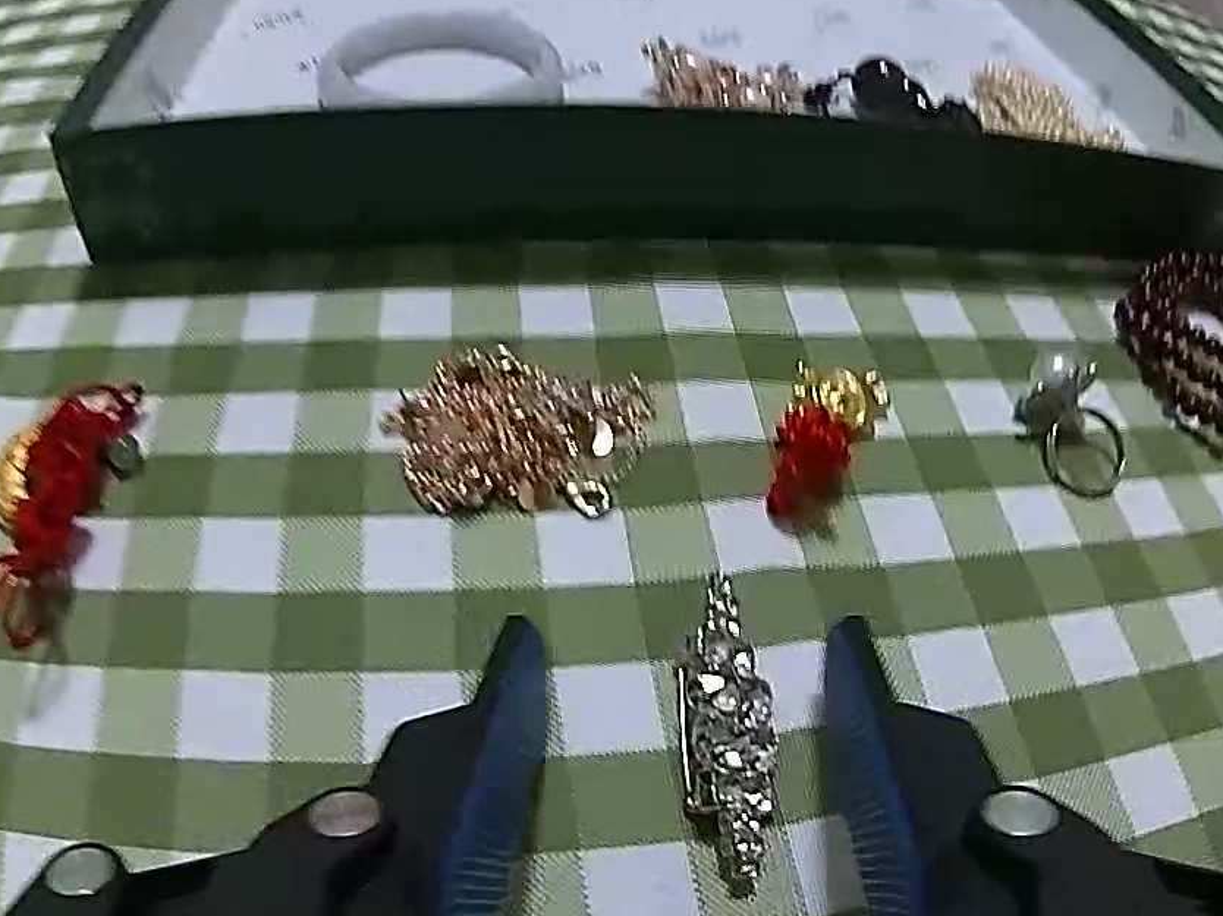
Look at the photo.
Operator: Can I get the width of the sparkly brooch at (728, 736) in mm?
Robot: Approximately 13 mm
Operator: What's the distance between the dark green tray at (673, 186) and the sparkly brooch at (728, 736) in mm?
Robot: Approximately 117 mm
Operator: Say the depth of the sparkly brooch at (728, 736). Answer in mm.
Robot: Approximately 119 mm
